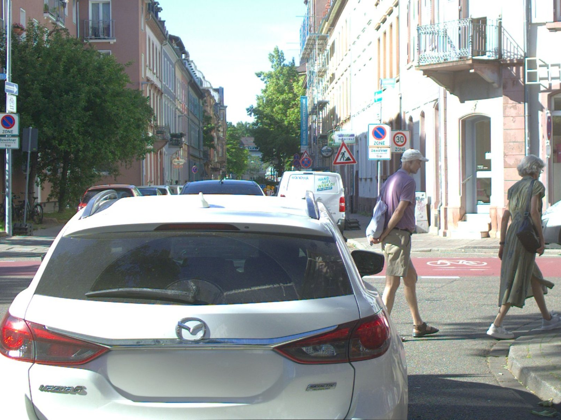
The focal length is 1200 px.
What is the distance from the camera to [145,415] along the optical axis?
14.3ft

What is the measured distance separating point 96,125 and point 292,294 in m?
38.5

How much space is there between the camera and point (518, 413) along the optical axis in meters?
8.02

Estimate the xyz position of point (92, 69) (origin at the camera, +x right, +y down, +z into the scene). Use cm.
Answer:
(-709, -528, 4544)

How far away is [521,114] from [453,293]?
1360 cm

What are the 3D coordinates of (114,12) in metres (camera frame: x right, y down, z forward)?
(-9.44, -11.23, 68.52)

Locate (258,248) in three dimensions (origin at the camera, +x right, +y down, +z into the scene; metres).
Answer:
(-0.09, 0.16, 4.92)

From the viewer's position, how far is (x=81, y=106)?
4136cm

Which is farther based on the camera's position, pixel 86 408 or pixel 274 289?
pixel 274 289

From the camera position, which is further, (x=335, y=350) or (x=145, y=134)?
(x=145, y=134)

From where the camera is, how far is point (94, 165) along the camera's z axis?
5149 centimetres

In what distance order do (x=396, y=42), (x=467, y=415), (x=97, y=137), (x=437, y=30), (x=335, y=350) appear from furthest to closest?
(x=396, y=42) → (x=97, y=137) → (x=437, y=30) → (x=467, y=415) → (x=335, y=350)

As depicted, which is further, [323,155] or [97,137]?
[323,155]

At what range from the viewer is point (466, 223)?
2999cm

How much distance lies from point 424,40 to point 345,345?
3263 centimetres

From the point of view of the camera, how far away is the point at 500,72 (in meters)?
28.4

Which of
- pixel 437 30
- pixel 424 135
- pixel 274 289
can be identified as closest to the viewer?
pixel 274 289

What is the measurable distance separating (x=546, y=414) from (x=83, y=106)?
34.7 meters

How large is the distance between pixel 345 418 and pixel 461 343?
673cm

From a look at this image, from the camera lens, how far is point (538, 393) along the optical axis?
8.78 metres

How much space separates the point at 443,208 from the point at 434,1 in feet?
19.1

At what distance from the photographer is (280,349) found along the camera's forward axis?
4.54 m

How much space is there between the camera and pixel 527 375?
30.3ft
